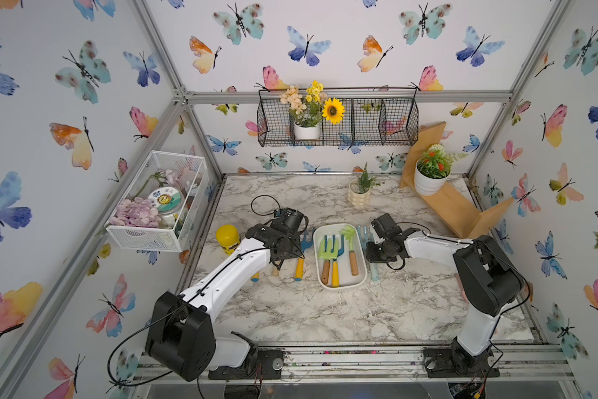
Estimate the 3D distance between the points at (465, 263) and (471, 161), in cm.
86.0
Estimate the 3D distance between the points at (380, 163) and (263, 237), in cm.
78.8
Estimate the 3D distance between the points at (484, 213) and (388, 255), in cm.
33.1
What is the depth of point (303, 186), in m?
1.197
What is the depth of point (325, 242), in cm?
100.1
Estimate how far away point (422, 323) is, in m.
0.830
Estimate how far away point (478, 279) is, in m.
0.491
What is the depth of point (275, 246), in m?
0.583
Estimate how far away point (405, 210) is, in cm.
111.0
